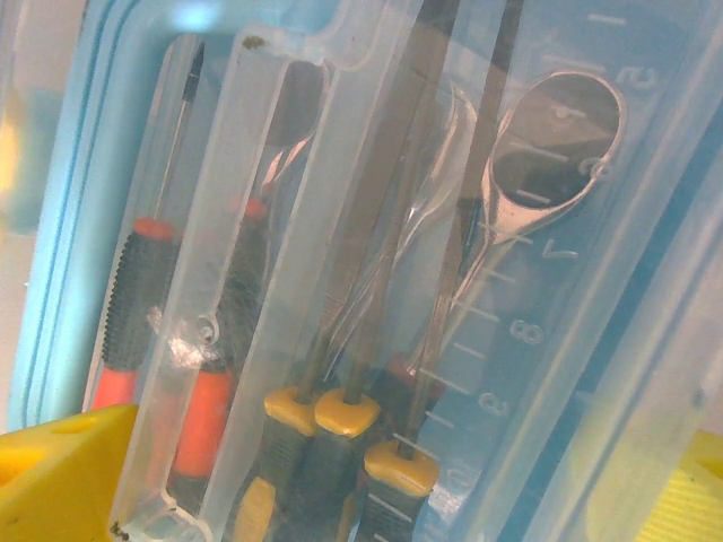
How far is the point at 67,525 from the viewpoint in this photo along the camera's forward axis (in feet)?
0.220

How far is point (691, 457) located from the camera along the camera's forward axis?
0.068m

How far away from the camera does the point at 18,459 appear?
72mm

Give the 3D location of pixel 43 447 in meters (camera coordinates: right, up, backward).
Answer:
(-0.052, -0.029, -0.072)

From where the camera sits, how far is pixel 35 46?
0.228 metres

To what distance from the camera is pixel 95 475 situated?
74mm

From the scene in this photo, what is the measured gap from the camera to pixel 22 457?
0.235 ft

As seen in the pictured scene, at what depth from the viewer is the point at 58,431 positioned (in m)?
0.077

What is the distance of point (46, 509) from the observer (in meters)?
0.063

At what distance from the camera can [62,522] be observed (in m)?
0.066

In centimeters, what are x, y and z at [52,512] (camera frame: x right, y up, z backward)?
(-4.5, -3.5, -6.4)

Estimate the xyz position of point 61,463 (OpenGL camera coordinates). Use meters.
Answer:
(-0.046, -0.029, -0.067)
